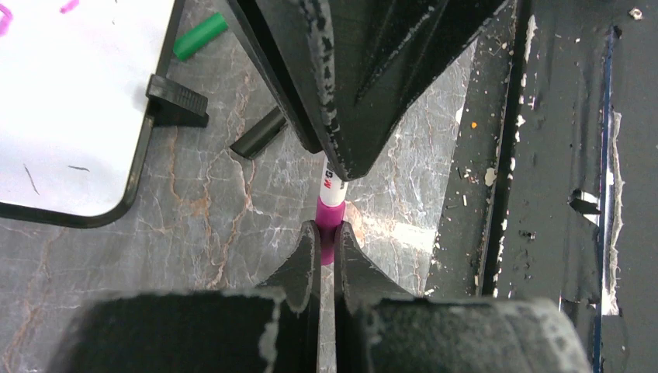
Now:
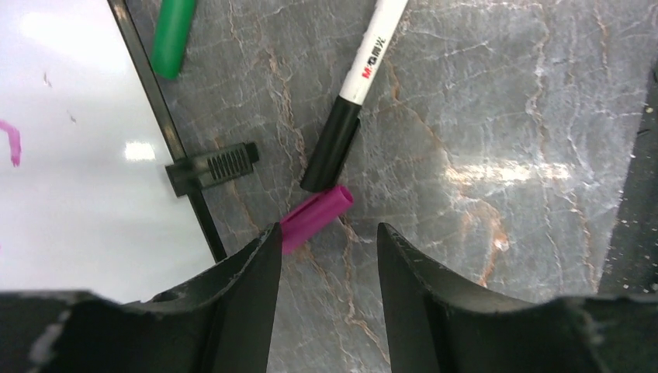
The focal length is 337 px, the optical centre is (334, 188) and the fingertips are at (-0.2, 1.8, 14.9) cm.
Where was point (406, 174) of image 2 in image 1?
[306, 170]
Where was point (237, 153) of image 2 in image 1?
[200, 100]
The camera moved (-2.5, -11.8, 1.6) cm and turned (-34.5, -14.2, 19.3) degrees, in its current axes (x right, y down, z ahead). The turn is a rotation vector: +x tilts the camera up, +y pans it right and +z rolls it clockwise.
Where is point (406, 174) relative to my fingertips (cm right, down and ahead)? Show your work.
In image 1: (306, 170)
Lens distortion: small
With the camera's turn undone = (306, 170) rotated by (34.5, 14.2, -19.3) degrees = (348, -70)
Parallax in y = -70 − 174 = -244 px
Pixels from centre = -70 − 188 = -258 px
Depth = (focal length × move down − pixels from centre × move ahead) / parallax = (337 × (-11.8) − (-258) × 1.6) / (-244) = (-3976.6 − (-412.8)) / (-244) = -3563.8 / (-244) = 14.6 cm
Right of the camera = (x − centre x) × depth / focal length = (406 − 334) × 14.6 / 337 = 3.1 cm
Down from the camera = (y − centre y) × depth / focal length = (174 − 188) × 14.6 / 337 = -0.6 cm
Offset = (right, down, depth) − fingertips = (3.1, -0.6, 14.6) − (-0.2, 1.8, 14.9) = (3.3, -2.4, -0.3) cm
Between the fingers? no
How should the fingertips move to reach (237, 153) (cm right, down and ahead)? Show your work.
In image 1: (200, 100)
Lens distortion: small
With the camera's turn undone = (200, 100) rotated by (34.5, 14.2, -19.3) degrees = (192, -108)
Parallax in y = -108 − 153 = -261 px
Pixels from centre = -108 − 188 = -296 px
Depth = (focal length × move down − pixels from centre × move ahead) / parallax = (337 × (-11.8) − (-296) × 1.6) / (-261) = (-3976.6 − (-473.6)) / (-261) = -3503 / (-261) = 13.4 cm
Right of the camera = (x − centre x) × depth / focal length = (237 − 334) × 13.4 / 337 = -3.9 cm
Down from the camera = (y − centre y) × depth / focal length = (153 − 188) × 13.4 / 337 = -1.4 cm
Offset = (right, down, depth) − fingertips = (-3.9, -1.4, 13.4) − (-0.2, 1.8, 14.9) = (-3.7, -3.2, -1.5) cm
Between the fingers? no
